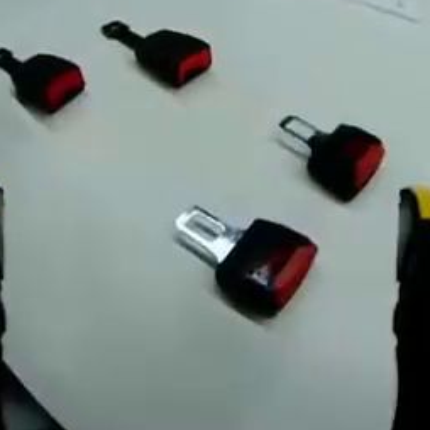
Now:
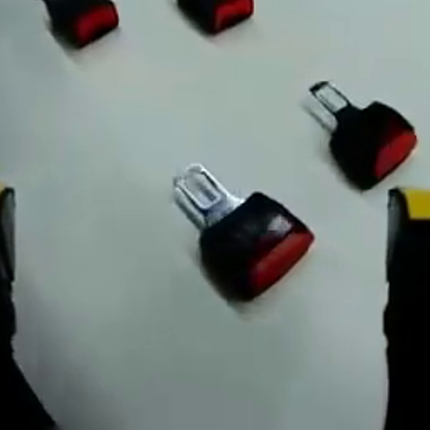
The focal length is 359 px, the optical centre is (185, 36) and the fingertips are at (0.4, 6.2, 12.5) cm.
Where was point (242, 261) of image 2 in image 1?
[261, 281]
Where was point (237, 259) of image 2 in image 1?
[256, 281]
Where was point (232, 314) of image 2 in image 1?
[258, 331]
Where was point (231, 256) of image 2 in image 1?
[249, 279]
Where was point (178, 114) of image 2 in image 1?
[161, 163]
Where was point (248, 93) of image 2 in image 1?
[221, 136]
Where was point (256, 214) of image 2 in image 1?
[263, 238]
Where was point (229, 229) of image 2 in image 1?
[242, 255]
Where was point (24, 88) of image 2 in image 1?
[1, 156]
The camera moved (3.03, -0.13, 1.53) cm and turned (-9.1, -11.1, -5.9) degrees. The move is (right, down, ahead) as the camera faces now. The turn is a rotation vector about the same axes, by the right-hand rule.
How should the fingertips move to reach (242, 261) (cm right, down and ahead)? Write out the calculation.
In image 1: (261, 281)
Lens distortion: noticeable, but triangulation still works here
Without the rotation = (261, 281) rotated by (9.1, 11.1, 5.9) degrees = (304, 224)
Parallax in x = 304 - 242 = 62 px
Pixels from centre = 304 - 185 = 119 px
Depth = (focal length · move right - pixels from centre · move ahead) / parallax = (359 · 3.03 - 119 · 1.53) / 62 = (1087.77 - 182.07) / 62 = 905.7 / 62 = 14.6 cm
Right of the camera ≈ 2.7 cm
Down from the camera ≈ 10.7 cm
From the fingertips = (right, down, depth) - fingertips = (2.7, 10.7, 14.6) - (0.4, 6.2, 12.5) = (2.3, 4.5, 2.1) cm
Between the fingers? no
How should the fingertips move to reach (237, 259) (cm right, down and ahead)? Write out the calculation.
In image 1: (256, 281)
Lens distortion: noticeable, but triangulation still works here
Without the rotation = (256, 281) rotated by (9.1, 11.1, 5.9) degrees = (299, 223)
Parallax in x = 299 - 237 = 62 px
Pixels from centre = 299 - 185 = 114 px
Depth = (focal length · move right - pixels from centre · move ahead) / parallax = (359 · 3.03 - 114 · 1.53) / 62 = (1087.77 - 174.42) / 62 = 913.35 / 62 = 14.7 cm
Right of the camera ≈ 2.5 cm
Down from the camera ≈ 10.7 cm
From the fingertips = (right, down, depth) - fingertips = (2.5, 10.7, 14.7) - (0.4, 6.2, 12.5) = (2.1, 4.5, 2.2) cm
Between the fingers? no
